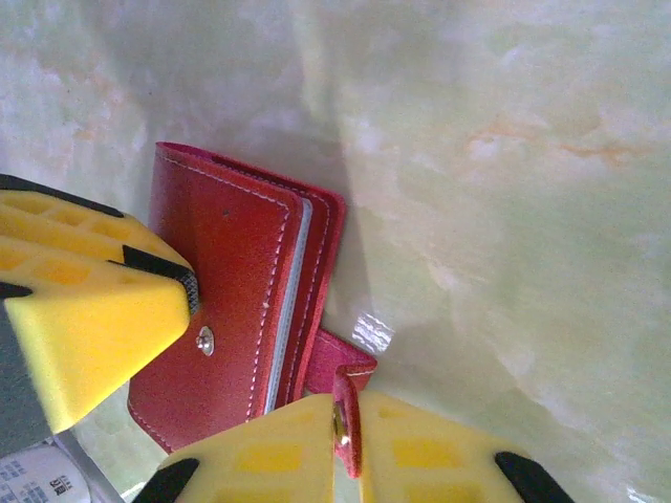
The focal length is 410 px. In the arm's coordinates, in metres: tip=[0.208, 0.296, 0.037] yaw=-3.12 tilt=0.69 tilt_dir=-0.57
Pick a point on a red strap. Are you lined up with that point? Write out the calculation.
Red strap: pixel (331, 353)
Where the gripper would land if it went straight down: (397, 376)
Offset right in the picture ≈ -0.019 m
Offset up in the picture ≈ 0.004 m
Picture right, in the arm's axes = (cos(yaw), sin(yaw)) = (cos(-3.12), sin(-3.12)) = (-1.000, -0.022)
Picture up, in the arm's axes = (-sin(yaw), cos(yaw)) = (0.022, -1.000)
Move = offset right × picture right + offset up × picture up = -0.019 × (-1.000, -0.022) + 0.004 × (0.022, -1.000) = (0.019, -0.004) m
Target = tip + move = (0.208, 0.296) + (0.019, -0.004) = (0.227, 0.292) m
Distance to move = √(0.019² + (-0.004)²) = 0.019 m
Lined up (within 0.02 m)? 0.019 < 0.02, so yes
